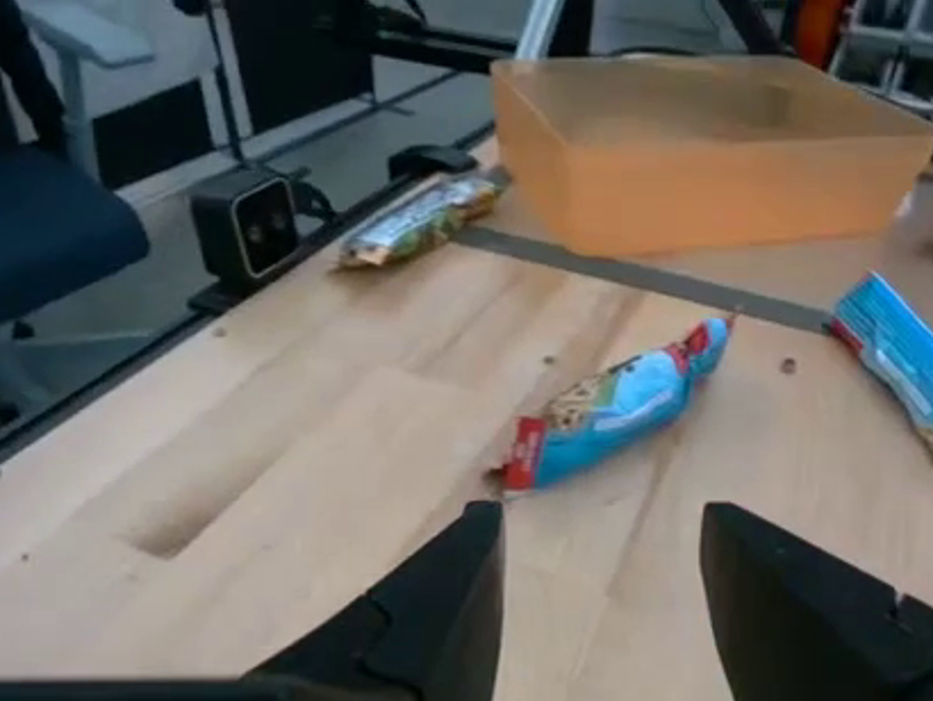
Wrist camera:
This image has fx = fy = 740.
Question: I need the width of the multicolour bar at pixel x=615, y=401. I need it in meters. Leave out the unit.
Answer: 0.032

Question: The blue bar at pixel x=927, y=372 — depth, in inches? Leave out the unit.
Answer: 12.9

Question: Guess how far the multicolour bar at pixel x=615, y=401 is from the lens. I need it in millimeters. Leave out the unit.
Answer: 292

